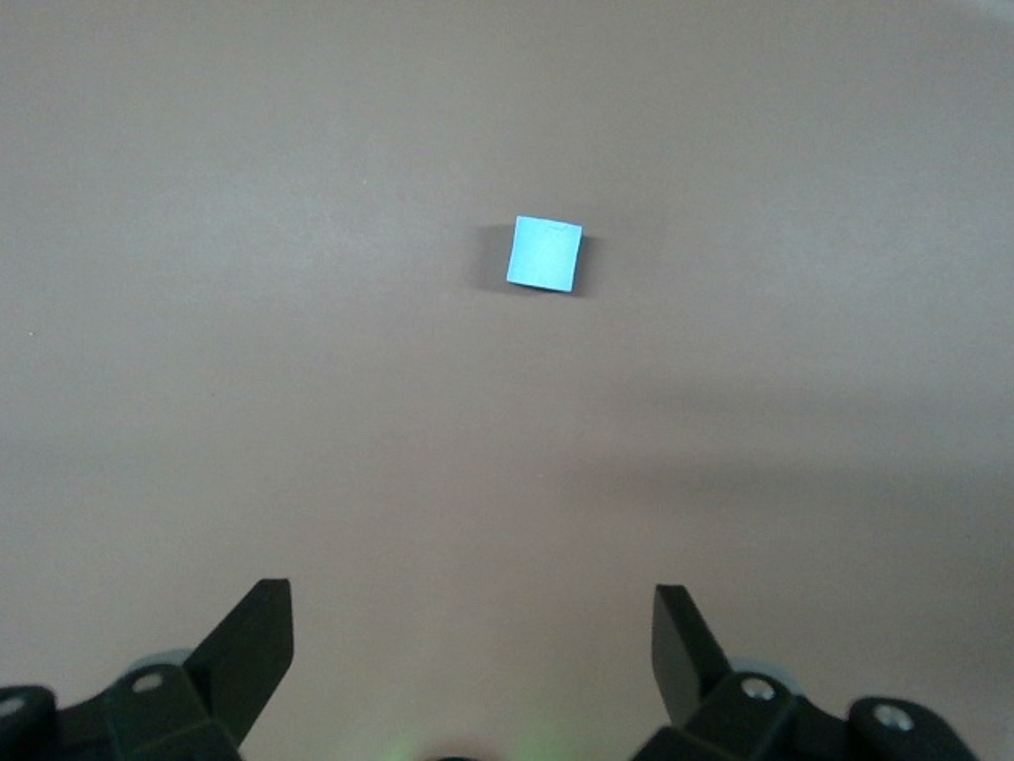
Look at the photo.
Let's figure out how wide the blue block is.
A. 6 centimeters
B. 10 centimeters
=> A. 6 centimeters
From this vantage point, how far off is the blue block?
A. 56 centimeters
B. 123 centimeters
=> A. 56 centimeters
